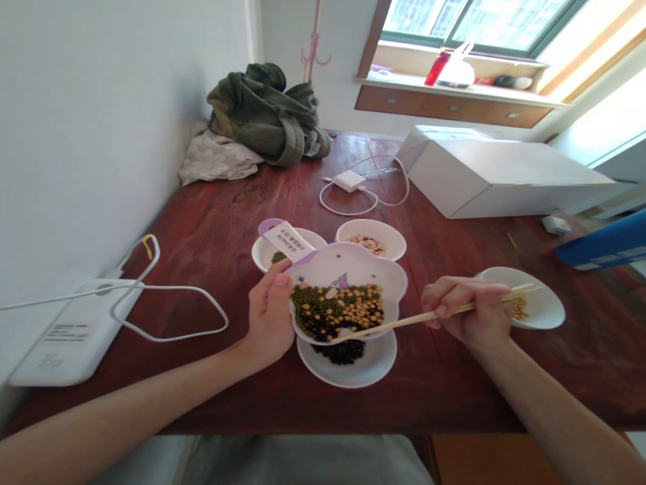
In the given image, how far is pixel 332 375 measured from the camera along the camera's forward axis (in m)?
0.241

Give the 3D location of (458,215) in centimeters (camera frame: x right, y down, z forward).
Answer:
(30.6, -8.2, 50.6)

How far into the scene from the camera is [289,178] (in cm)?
53.4

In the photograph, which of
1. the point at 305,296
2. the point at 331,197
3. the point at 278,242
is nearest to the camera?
the point at 278,242

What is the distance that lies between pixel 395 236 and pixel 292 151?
1.175 feet

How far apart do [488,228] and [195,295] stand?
634mm

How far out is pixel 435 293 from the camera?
23.3 centimetres

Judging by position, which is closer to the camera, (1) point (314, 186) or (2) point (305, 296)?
(2) point (305, 296)

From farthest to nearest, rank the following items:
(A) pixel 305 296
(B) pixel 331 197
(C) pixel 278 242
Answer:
(B) pixel 331 197, (A) pixel 305 296, (C) pixel 278 242

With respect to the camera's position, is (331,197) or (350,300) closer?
(350,300)

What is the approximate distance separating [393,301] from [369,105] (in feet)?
6.328

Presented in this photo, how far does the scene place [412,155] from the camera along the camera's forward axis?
1.906 ft

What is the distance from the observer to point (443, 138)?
54.5 centimetres

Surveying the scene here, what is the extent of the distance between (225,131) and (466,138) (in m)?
0.599

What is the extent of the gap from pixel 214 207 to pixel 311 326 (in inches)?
14.26

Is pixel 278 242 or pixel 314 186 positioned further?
pixel 314 186

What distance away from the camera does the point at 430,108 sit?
1577mm

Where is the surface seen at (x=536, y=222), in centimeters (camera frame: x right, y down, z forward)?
(53.2, -6.7, 57.4)

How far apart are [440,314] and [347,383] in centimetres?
13.6

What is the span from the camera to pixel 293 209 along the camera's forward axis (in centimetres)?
46.4

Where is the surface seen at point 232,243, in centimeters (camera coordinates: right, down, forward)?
(-16.6, 0.3, 37.8)

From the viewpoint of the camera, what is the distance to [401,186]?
58.9 centimetres

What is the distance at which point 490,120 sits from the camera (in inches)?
67.97
